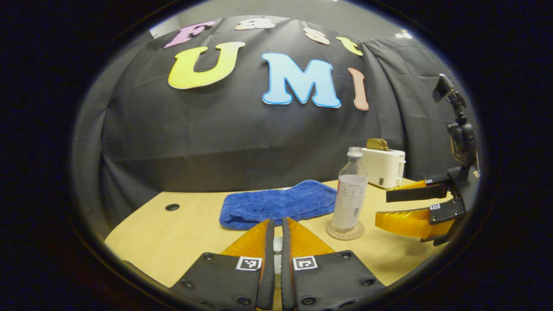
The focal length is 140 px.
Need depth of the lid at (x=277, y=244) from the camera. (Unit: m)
It's roughly 0.091 m from the lens.
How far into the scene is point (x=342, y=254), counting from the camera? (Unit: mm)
About 61 mm.
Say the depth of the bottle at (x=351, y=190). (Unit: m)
It's 0.217 m away.
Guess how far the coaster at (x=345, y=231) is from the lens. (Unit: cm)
Looks like 23.6 cm.
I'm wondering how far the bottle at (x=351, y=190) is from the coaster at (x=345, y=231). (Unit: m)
Just about 0.118 m.
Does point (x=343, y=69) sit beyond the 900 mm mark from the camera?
no
